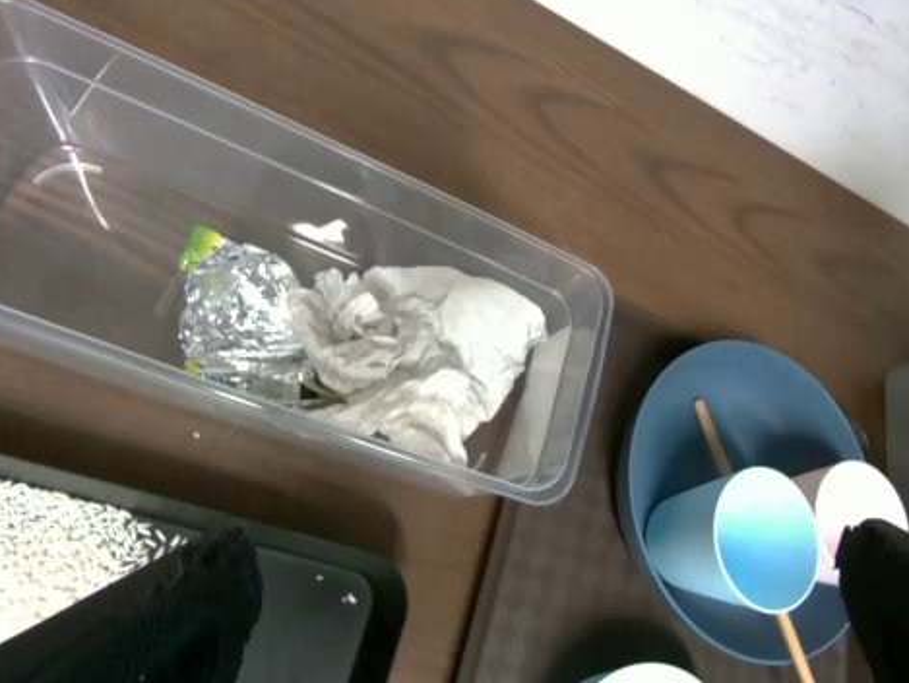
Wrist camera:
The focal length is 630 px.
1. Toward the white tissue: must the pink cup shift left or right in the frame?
left
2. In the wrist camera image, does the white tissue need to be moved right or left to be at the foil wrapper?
left
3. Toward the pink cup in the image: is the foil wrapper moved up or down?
down
